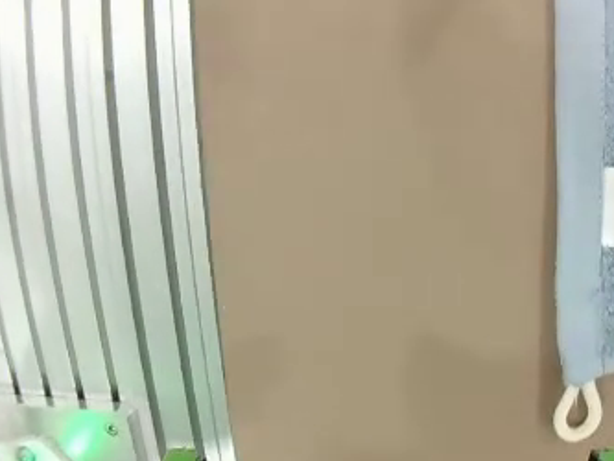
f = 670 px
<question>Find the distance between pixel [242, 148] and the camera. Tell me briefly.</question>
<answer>Roughly 0.259 m from the viewpoint.</answer>
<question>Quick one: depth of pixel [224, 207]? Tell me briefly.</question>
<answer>Pixel [224, 207] sits about 0.266 m away.</answer>
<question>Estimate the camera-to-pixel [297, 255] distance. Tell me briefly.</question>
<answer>It's 0.265 m away.</answer>
